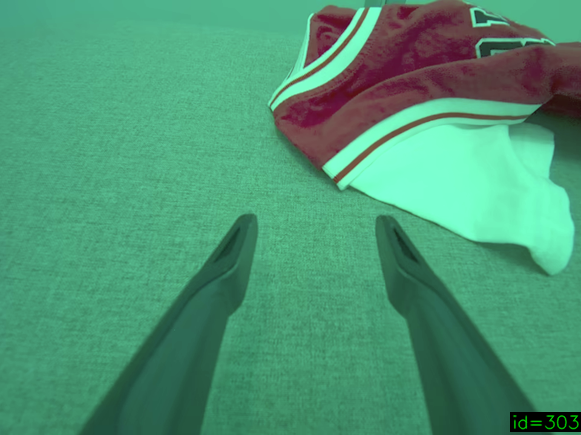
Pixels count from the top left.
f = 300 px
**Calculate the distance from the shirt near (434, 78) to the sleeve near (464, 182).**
Straight line: 6.3 cm.

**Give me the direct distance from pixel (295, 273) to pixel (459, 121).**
It's about 14.2 cm.

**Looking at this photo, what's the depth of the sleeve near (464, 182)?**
15.7 cm, roughly.

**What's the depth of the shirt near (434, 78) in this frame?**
Estimated at 16.3 cm.

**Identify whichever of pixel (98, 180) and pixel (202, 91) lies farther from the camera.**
Pixel (202, 91), it's more distant.

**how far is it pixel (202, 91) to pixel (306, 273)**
About 15.5 cm.

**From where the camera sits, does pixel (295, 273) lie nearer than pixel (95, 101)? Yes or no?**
Yes.

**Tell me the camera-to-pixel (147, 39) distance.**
Maybe 27.1 cm.

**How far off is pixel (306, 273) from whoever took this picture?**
That's 13.0 cm.

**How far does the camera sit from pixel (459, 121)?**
Somewhere near 17.5 cm.

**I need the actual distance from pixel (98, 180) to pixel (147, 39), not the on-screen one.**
19.2 cm

